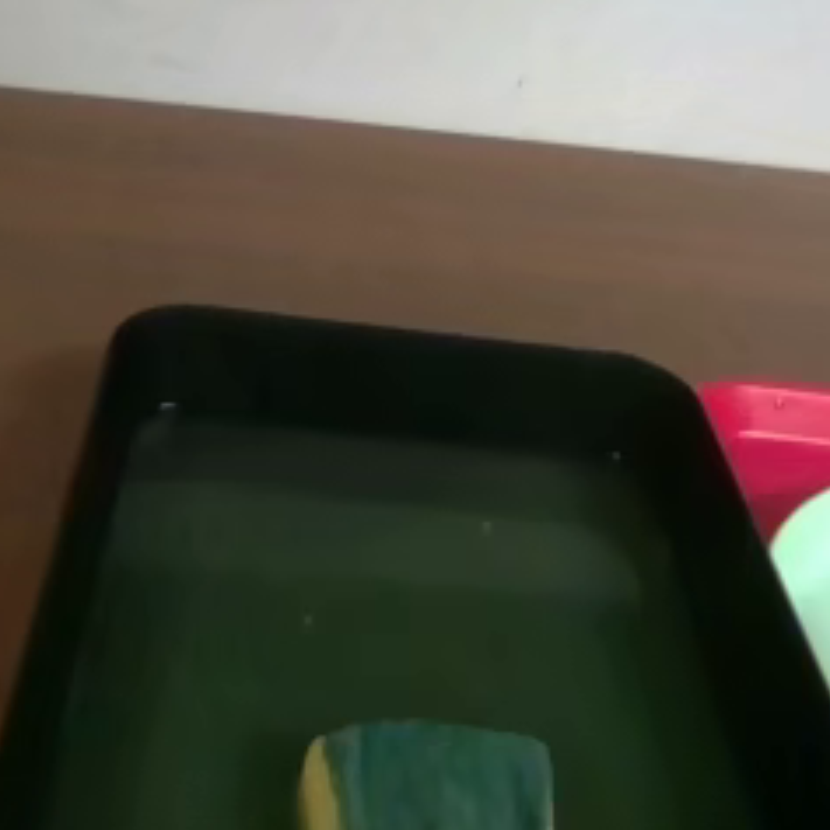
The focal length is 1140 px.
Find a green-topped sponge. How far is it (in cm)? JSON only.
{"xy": [425, 796], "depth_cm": 24.1}
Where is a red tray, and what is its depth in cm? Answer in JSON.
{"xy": [807, 436], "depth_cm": 41.3}
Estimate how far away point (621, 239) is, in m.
0.54
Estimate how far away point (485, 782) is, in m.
0.25
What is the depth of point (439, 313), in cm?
46.7
